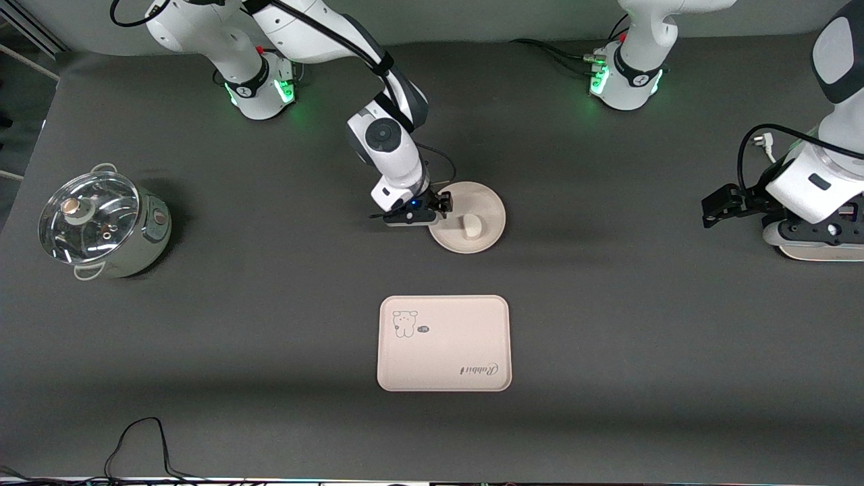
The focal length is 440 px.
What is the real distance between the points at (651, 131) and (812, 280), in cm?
51.7
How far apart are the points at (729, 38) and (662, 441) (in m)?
1.148
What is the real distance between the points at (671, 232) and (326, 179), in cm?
90.1
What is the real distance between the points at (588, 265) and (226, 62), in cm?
100.9
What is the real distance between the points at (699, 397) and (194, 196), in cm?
133.2
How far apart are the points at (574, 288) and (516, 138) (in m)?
0.438
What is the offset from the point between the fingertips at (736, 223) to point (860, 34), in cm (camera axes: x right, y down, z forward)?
-5.8, -17.0, -25.6
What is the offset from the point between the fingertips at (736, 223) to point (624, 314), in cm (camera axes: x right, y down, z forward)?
-1.9, 19.7, 35.2
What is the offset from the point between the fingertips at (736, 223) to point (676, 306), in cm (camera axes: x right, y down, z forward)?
10.3, 17.8, 35.2
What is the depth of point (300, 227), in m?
1.144
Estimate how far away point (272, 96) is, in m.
1.221
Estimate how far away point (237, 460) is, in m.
0.959
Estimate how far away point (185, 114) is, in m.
1.291
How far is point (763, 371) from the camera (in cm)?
97.0
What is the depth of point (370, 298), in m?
1.075
